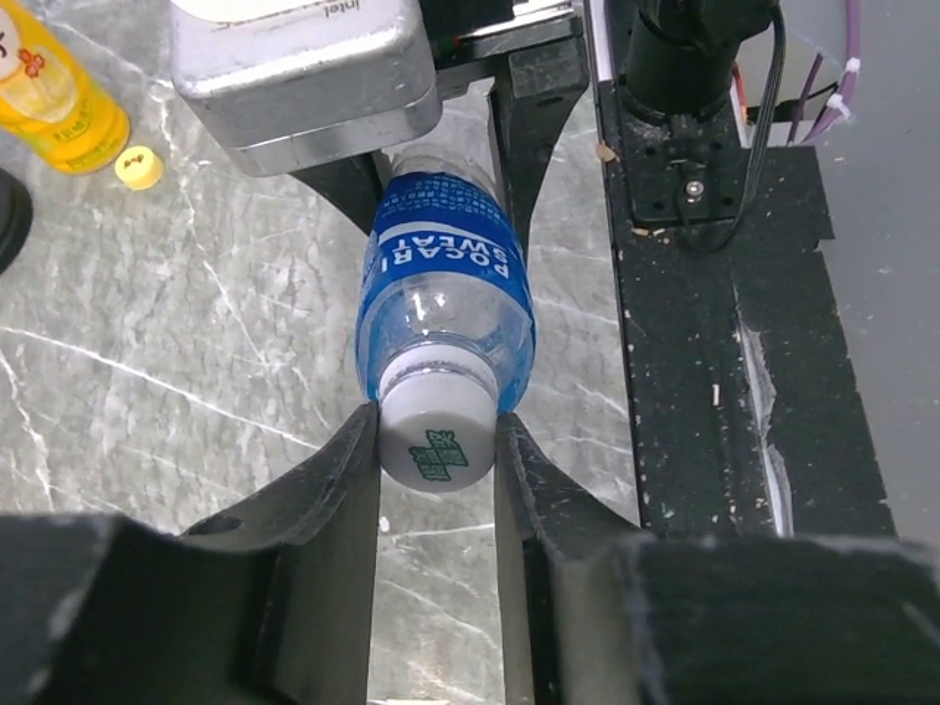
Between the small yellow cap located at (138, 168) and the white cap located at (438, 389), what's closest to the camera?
The white cap.
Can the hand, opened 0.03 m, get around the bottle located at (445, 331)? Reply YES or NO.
NO.
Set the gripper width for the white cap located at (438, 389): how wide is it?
Approx. 0.027 m.
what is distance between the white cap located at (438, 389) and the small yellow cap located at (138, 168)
Approx. 0.383 m.
